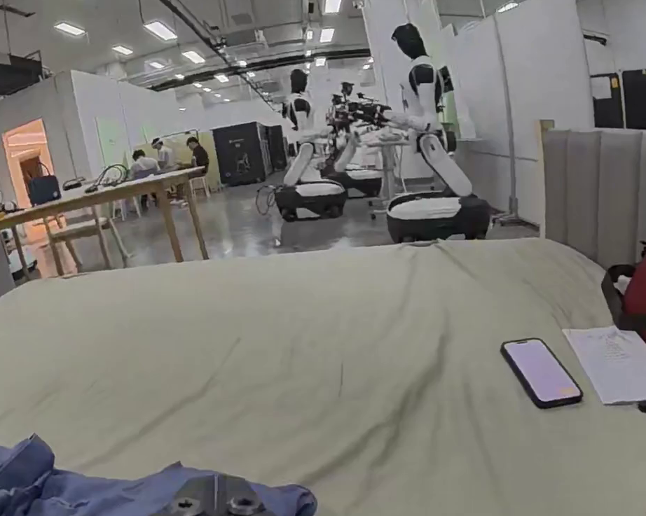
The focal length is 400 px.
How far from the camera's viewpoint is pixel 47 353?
701 mm

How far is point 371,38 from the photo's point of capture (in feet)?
18.53

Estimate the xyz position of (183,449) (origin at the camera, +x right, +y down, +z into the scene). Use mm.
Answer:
(-164, 235, 427)

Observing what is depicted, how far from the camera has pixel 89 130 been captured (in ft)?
20.85

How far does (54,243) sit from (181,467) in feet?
11.10

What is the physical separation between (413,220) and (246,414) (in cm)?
228.4

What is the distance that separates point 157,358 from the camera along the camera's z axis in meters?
0.66

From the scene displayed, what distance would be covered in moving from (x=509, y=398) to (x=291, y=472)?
31.5cm

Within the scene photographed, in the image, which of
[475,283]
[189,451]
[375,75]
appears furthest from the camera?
[375,75]

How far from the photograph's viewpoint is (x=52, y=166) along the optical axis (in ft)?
20.61

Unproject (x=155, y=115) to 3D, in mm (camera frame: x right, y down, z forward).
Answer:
(-3577, -3339, 8074)

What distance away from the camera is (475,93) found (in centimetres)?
359.5

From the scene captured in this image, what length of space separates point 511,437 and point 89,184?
8.596 feet

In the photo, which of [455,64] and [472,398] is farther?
[455,64]

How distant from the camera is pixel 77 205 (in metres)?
1.97

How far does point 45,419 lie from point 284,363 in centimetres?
40.2

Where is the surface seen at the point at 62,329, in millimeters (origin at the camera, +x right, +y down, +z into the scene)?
(-645, 169, 827)

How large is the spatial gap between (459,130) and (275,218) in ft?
7.44

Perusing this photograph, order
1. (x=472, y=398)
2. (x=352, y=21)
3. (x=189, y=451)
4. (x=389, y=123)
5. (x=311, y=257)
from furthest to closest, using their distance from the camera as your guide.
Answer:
1. (x=352, y=21)
2. (x=389, y=123)
3. (x=311, y=257)
4. (x=472, y=398)
5. (x=189, y=451)

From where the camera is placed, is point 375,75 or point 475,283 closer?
point 475,283

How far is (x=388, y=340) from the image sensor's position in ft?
2.23

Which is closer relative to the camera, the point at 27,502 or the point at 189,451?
the point at 27,502

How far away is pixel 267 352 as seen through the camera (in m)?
0.66
